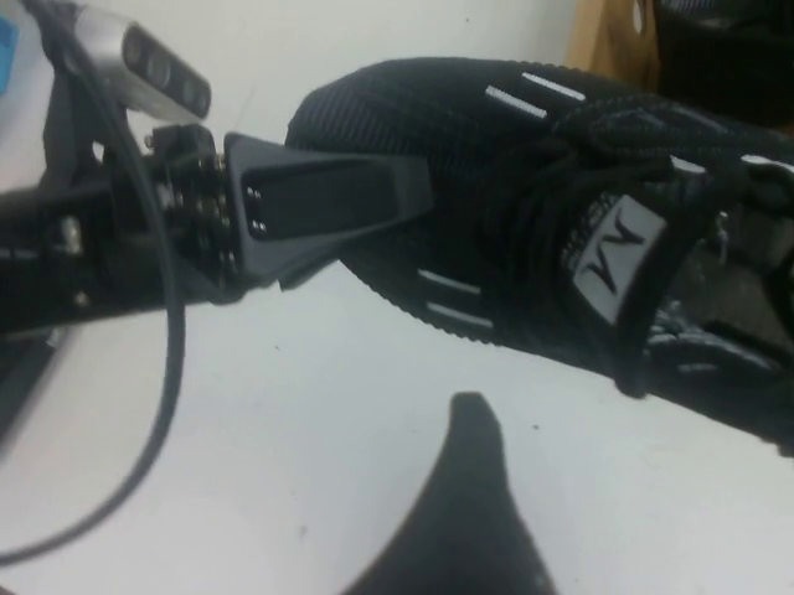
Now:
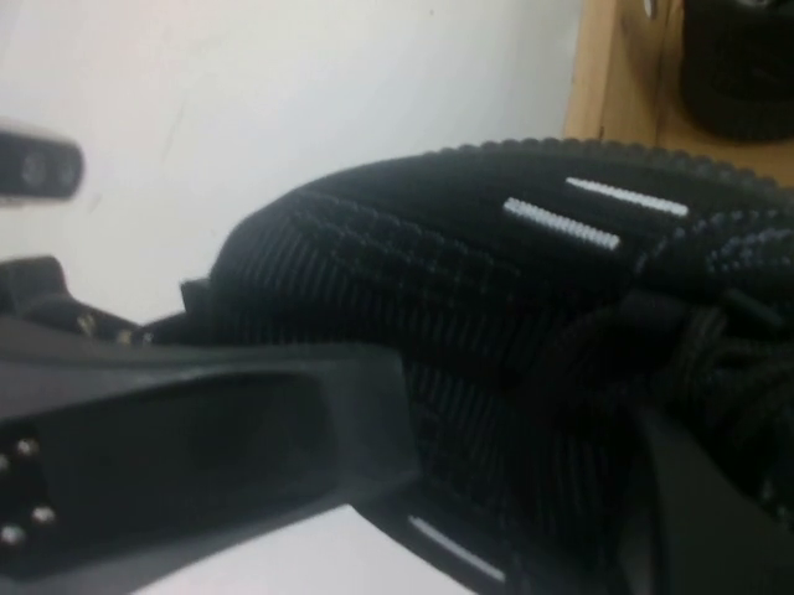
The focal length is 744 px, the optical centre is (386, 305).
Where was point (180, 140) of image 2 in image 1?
[250, 118]
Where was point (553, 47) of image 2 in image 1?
[567, 55]
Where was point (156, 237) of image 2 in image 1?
hidden
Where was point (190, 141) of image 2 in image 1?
[259, 119]
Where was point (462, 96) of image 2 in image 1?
hidden
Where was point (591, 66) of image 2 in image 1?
[580, 63]
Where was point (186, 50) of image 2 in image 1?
[261, 43]
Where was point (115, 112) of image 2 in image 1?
hidden
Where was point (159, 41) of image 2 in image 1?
[238, 34]
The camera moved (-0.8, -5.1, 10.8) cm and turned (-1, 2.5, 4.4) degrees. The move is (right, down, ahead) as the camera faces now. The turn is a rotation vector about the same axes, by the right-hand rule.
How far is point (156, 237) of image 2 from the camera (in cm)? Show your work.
Match in image 1: hidden, so can't triangulate
Estimated depth ~ 64.4 cm
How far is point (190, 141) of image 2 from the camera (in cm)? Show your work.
Match in image 1: (259, 119)
Lens distortion: small
With the camera's turn undone = (259, 119) rotated by (1, -2.5, -4.4) degrees = (210, 115)
Disparity in y = 115 - 141 = -26 px
Pixels from centre = 115 - 305 = -190 px
Depth = (focal length * move down - pixels from centre * move ahead) / disparity = (744 * (-5.1) - (-190) * 10.8) / (-26) = (-3794.4 - (-2052)) / (-26) = -1742.4 / (-26) = 67.0 cm
